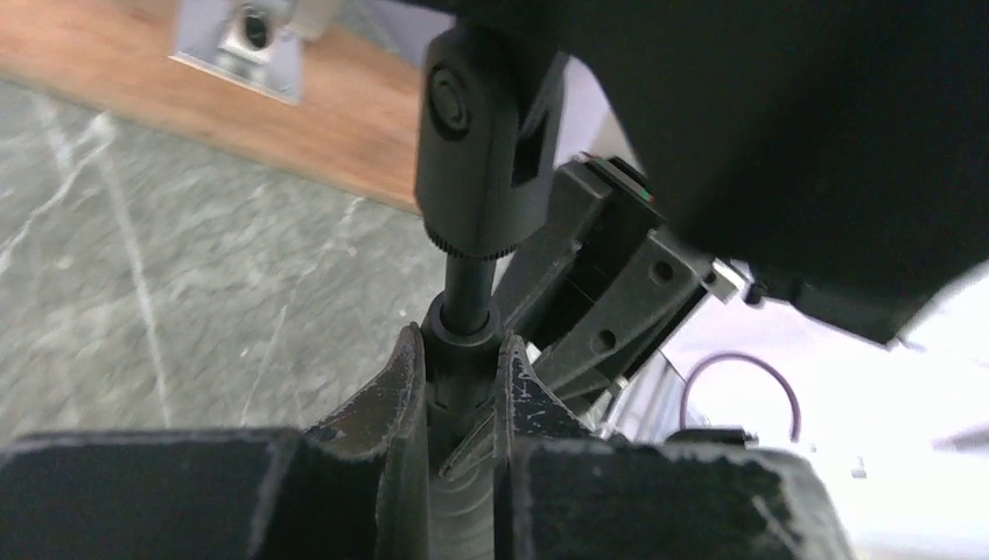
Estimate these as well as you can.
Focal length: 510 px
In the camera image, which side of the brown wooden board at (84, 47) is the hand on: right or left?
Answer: Right
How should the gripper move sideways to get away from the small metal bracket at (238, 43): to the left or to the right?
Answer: Right
